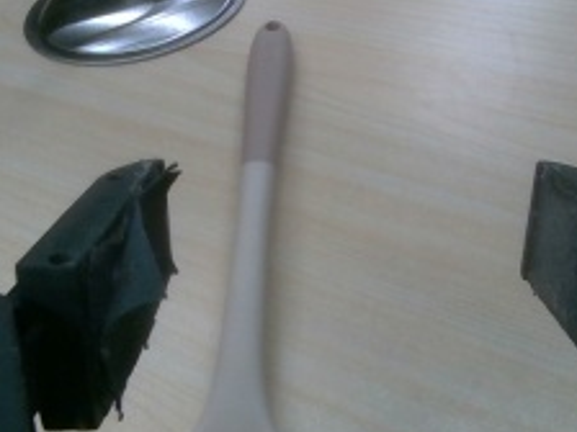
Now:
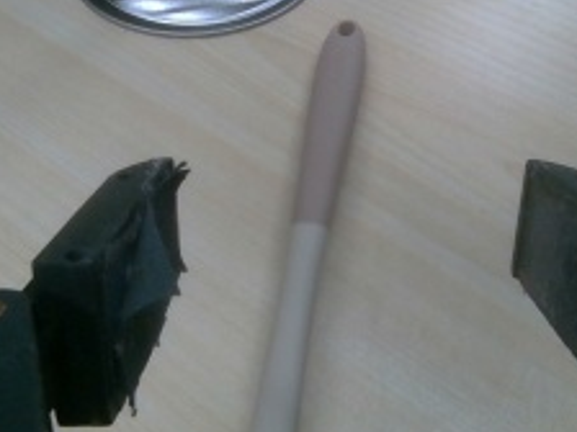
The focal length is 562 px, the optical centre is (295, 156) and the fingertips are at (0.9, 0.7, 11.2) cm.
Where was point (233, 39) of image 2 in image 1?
[173, 57]
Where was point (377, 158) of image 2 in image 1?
[316, 120]
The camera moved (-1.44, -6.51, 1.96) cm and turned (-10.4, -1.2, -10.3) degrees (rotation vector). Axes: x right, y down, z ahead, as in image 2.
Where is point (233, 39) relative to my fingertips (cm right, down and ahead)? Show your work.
Same point in image 1: (173, 57)
Lens distortion: small
With the camera's turn undone = (173, 57) rotated by (10.4, 1.2, 10.3) degrees = (209, -72)
Parallax in y = -72 − 39 = -111 px
Pixels from centre = -72 − 156 = -228 px
Depth = (focal length × move down − pixels from centre × move ahead) ÷ parallax = (562 × (-6.51) − (-228) × 1.96) ÷ (-111) = (-3658.62 − (-446.88)) ÷ (-111) = -3211.74 ÷ (-111) = 28.9 cm
Right of the camera = (x − centre x) × depth ÷ focal length = (233 − 295) × 28.9 ÷ 562 = -3.2 cm
Down from the camera = (y − centre y) × depth ÷ focal length = (39 − 156) × 28.9 ÷ 562 = -6.0 cm
Offset = (right, down, depth) − fingertips = (-3.2, -6.0, 28.9) − (0.9, 0.7, 11.2) = (-4.1, -6.7, 17.7) cm
Between the fingers? no
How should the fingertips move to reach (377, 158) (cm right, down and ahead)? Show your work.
Same point in image 1: (316, 120)
Lens distortion: small
With the camera's turn undone = (316, 120) rotated by (10.4, 1.2, 10.3) degrees = (344, 21)
Parallax in y = 21 − 158 = -137 px
Pixels from centre = 21 − 156 = -135 px
Depth = (focal length × move down − pixels from centre × move ahead) ÷ parallax = (562 × (-6.51) − (-135) × 1.96) ÷ (-137) = (-3658.62 − (-264.6)) ÷ (-137) = -3394.02 ÷ (-137) = 24.8 cm
Right of the camera = (x − centre x) × depth ÷ focal length = (377 − 295) × 24.8 ÷ 562 = 3.6 cm
Down from the camera = (y − centre y) × depth ÷ focal length = (158 − 156) × 24.8 ÷ 562 = 0.1 cm
Offset = (right, down, depth) − fingertips = (3.6, 0.1, 24.8) − (0.9, 0.7, 11.2) = (2.7, -0.6, 13.6) cm
Between the fingers? no
